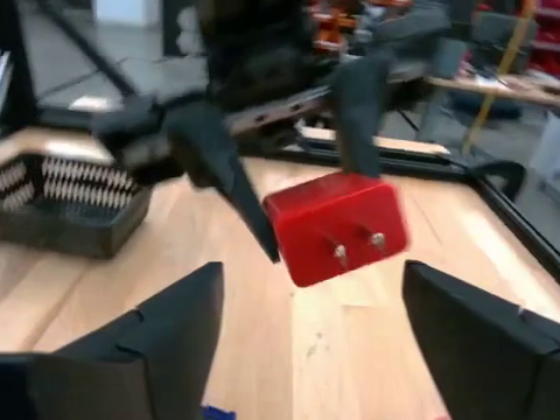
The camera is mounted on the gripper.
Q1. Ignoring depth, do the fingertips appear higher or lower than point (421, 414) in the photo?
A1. higher

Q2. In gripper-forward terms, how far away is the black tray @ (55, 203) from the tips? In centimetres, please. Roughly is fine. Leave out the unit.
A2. 30

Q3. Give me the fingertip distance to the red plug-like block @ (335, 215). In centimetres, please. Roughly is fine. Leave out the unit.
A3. 3

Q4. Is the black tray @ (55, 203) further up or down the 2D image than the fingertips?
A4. up

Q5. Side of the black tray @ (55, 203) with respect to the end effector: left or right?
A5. left

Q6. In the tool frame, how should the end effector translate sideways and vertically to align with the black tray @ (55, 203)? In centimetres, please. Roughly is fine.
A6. left by 26; down by 8

